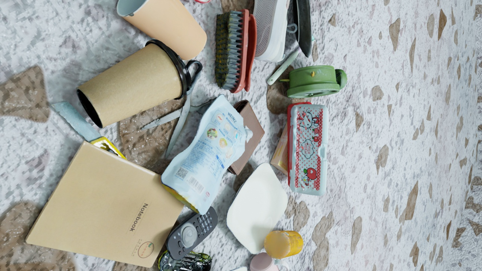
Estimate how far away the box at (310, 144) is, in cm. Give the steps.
Edges: (308, 103), (308, 195)
Real size parallel to the image plane ≈ 20.2 cm
Size in pixels = 195 - 103 = 92 px
Focal length ≈ 350 px
Depth = focal length * real size / size in pixels = 350 * 20.2 / 92 = 76.8 cm
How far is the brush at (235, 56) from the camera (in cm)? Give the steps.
Edges: (237, 10), (234, 93)
Real size parallel to the image plane ≈ 15.0 cm
Size in pixels = sqrt((237 - 234)^2 + (93 - 10)^2) = 83 px
Depth = focal length * real size / size in pixels = 350 * 15.0 / 83 = 63.3 cm
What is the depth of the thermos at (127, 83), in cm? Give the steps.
Edges: (89, 116), (180, 58)
Real size parallel to the image plane ≈ 15.0 cm
Size in pixels = sqrt((180 - 89)^2 + (116 - 58)^2) = 108 px
Depth = focal length * real size / size in pixels = 350 * 15.0 / 108 = 48.6 cm
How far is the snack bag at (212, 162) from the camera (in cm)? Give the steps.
Edges: (238, 113), (178, 200)
Real size parallel to the image plane ≈ 18.2 cm
Size in pixels = sqrt((238 - 178)^2 + (200 - 113)^2) = 106 px
Depth = focal length * real size / size in pixels = 350 * 18.2 / 106 = 60.1 cm
